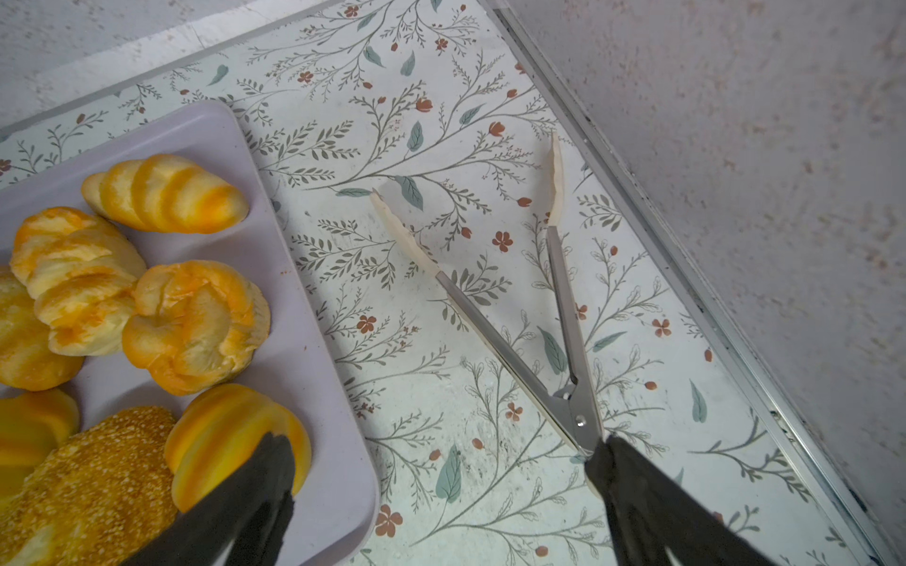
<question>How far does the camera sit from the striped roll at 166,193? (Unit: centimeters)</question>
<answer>24.8 centimeters</answer>
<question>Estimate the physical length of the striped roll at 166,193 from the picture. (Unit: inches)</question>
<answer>4.9 inches</answer>
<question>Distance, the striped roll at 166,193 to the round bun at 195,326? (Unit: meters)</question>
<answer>0.119 meters</answer>
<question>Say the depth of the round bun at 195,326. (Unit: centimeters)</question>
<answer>20.2 centimeters</answer>
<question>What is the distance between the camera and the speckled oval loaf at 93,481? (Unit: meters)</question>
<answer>0.187 meters</answer>
